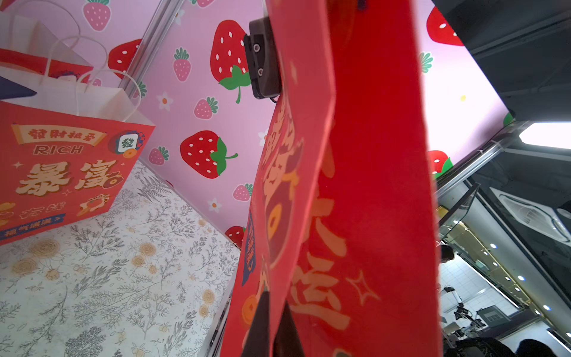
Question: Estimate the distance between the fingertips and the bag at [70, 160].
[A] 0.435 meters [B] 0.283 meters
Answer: A

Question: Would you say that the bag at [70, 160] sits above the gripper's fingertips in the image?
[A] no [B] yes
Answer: B

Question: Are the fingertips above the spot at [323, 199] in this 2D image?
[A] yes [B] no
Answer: B

